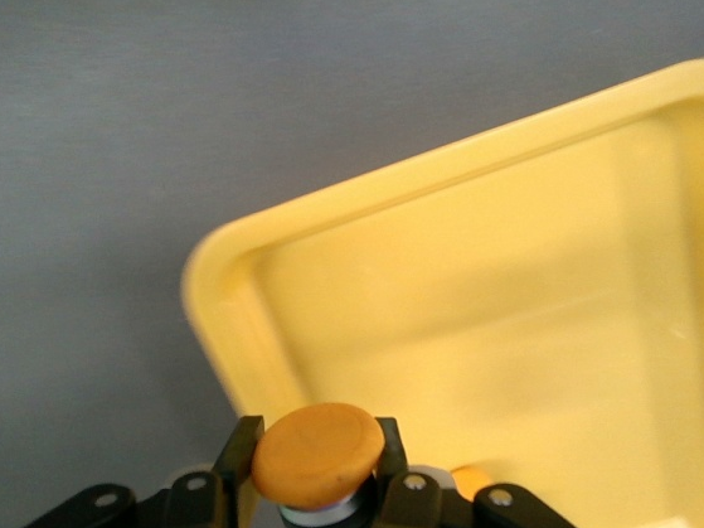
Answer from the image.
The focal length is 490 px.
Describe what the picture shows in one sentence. A black gripper with a round orange-topped object at it is seen over a yellow tray on a plain grey surface.
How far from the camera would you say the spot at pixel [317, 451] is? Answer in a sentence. Relative to the camera, the spot at pixel [317, 451] sits at a depth of 131 millimetres.
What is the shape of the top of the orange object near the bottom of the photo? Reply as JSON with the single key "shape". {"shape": "round"}
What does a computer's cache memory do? It keeps frequently used data close to the processor so that it can be reached quickly.
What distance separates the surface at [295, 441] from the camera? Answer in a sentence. The range from the camera to the surface at [295, 441] is 137 millimetres.
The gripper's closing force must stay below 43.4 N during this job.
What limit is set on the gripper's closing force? Below 43.4 N
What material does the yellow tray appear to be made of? Smooth plastic
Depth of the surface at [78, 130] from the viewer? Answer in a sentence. The camera is separated from the surface at [78, 130] by 225 millimetres.
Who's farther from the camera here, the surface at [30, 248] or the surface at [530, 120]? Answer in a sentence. Of the surface at [30, 248] and the surface at [530, 120], the more remote from the camera is the surface at [30, 248].
